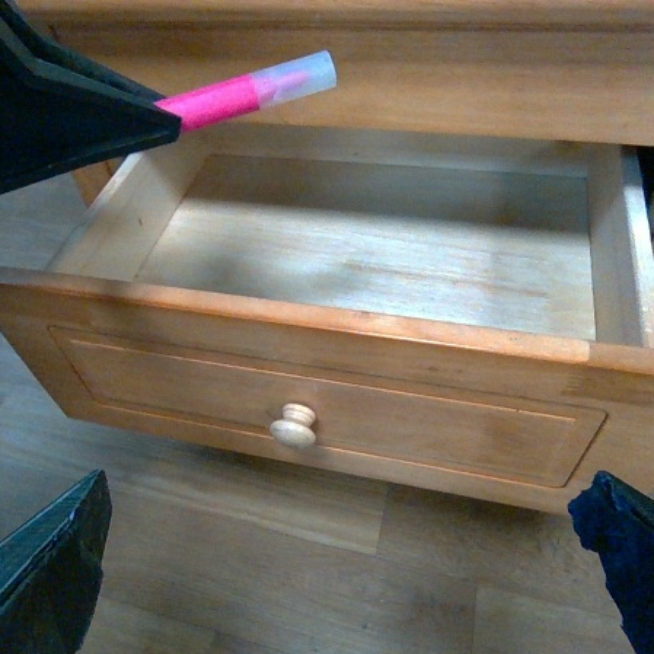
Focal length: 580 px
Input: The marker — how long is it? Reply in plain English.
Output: Looks like 7.0 cm.
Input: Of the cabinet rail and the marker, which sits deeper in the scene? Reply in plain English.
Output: The cabinet rail.
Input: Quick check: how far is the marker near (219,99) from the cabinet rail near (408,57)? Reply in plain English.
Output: Best guess: 12.9 cm.
